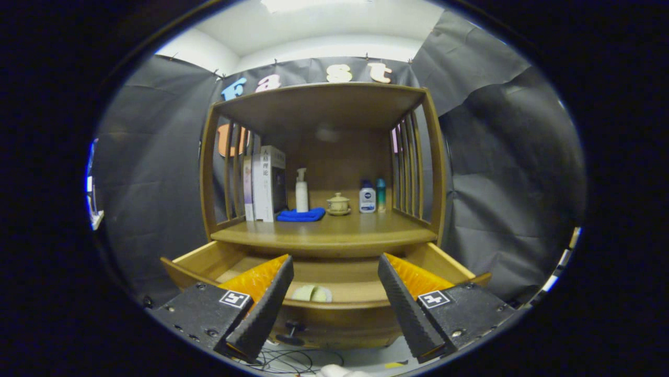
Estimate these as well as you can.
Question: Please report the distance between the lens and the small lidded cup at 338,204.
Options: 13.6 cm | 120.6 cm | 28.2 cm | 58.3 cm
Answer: 58.3 cm

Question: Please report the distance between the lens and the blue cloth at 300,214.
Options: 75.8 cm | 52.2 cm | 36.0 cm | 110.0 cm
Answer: 52.2 cm

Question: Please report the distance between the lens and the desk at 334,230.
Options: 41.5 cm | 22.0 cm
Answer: 41.5 cm

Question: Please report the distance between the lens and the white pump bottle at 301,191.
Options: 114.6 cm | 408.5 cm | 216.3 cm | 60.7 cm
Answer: 60.7 cm

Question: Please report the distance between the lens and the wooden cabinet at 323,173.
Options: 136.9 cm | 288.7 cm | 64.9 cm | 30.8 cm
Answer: 64.9 cm

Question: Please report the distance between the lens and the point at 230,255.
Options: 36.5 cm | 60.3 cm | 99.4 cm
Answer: 36.5 cm

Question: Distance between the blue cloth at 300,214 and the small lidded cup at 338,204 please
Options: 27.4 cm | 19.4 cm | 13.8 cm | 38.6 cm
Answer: 13.8 cm

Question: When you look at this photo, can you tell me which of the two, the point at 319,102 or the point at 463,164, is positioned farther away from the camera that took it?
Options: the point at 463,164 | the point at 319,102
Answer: the point at 463,164

